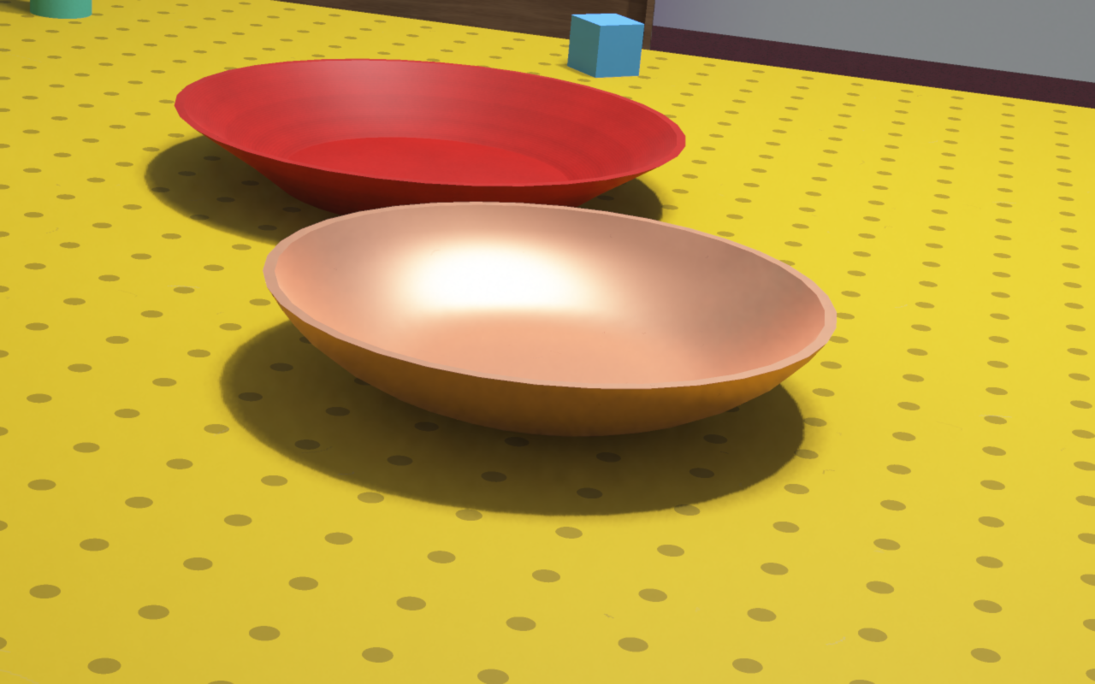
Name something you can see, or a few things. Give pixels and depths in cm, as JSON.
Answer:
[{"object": "plate", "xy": [426, 132], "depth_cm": 74.9}]

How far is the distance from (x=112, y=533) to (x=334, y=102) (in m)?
0.35

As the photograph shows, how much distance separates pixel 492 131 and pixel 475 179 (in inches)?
2.19

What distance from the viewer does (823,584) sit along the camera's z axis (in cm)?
43.2

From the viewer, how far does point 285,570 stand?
41.6 cm

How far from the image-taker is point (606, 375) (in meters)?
0.53

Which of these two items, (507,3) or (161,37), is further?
(507,3)

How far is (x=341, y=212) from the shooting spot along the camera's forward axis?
2.148ft

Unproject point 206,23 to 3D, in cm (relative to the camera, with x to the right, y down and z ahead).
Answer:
(-15.6, -14.6, 92.6)

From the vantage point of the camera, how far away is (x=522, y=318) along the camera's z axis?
56.5 centimetres

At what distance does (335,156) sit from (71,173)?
9.2cm

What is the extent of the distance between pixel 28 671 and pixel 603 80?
0.56m

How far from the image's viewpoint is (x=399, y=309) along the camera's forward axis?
55.2cm

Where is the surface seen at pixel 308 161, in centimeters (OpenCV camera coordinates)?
(-8.3, -6.3, 70.2)

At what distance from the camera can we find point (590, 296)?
0.57 m

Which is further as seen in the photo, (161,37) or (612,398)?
(161,37)

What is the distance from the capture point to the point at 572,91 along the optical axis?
0.76 m
